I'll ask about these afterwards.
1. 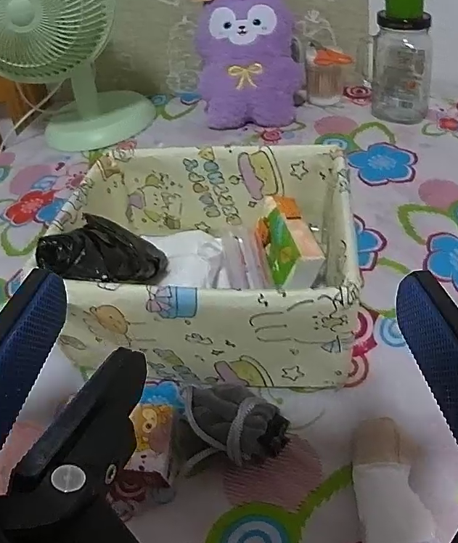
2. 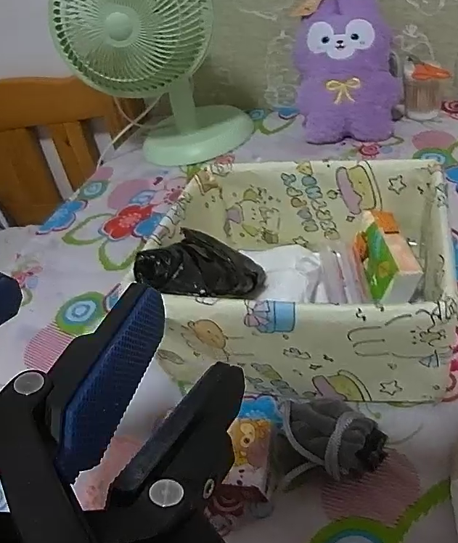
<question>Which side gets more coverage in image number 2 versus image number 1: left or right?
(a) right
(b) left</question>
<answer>b</answer>
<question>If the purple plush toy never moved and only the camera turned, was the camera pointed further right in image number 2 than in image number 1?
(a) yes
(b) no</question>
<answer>b</answer>
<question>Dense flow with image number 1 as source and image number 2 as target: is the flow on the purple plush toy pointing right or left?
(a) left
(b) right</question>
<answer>b</answer>
